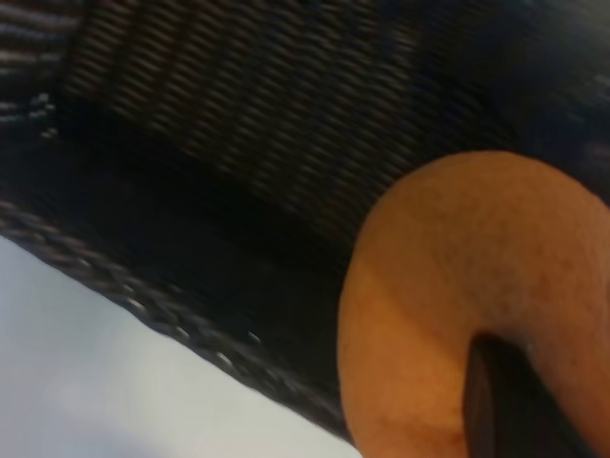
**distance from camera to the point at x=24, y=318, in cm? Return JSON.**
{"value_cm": 34.1}

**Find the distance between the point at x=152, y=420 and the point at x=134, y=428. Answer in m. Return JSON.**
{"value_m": 0.013}

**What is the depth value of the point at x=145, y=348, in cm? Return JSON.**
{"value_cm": 34.1}

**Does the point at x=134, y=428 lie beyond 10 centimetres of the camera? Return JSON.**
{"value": true}

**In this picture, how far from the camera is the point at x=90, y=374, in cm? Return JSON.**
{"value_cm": 34.0}

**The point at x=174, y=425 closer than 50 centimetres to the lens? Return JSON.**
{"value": true}

